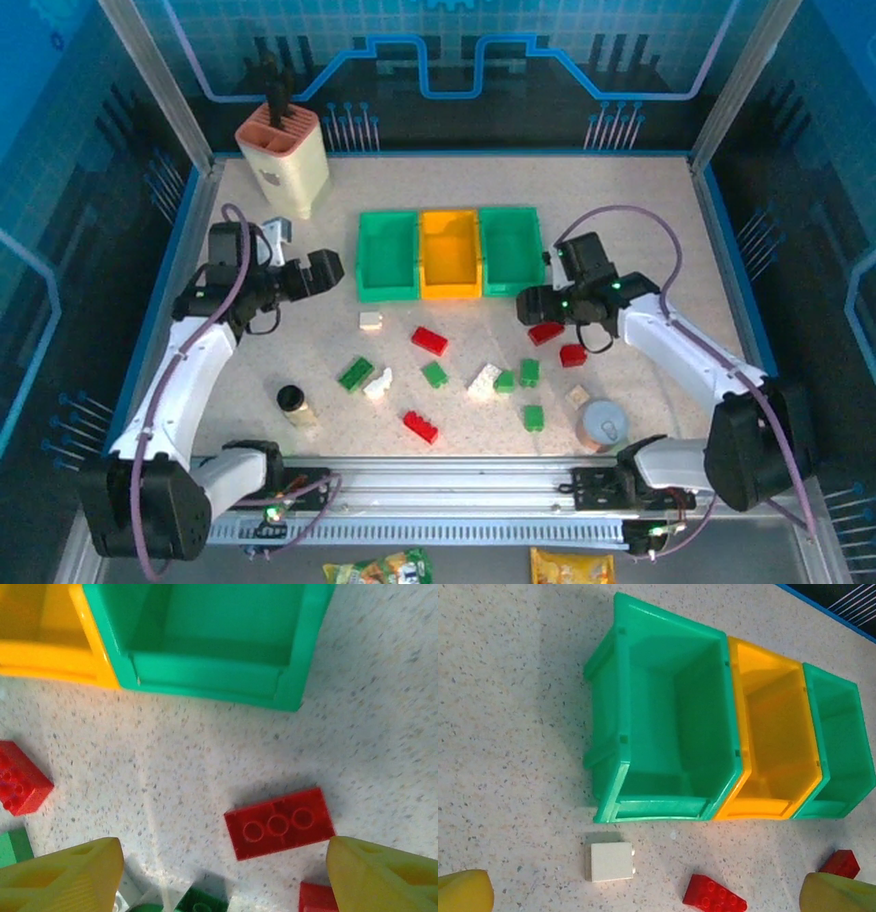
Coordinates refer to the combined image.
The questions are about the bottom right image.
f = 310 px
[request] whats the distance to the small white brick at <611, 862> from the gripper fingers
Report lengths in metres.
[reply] Around 0.179 metres
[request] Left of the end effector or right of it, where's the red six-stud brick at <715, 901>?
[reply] Right
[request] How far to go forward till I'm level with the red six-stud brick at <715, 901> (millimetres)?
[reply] Around 148 millimetres
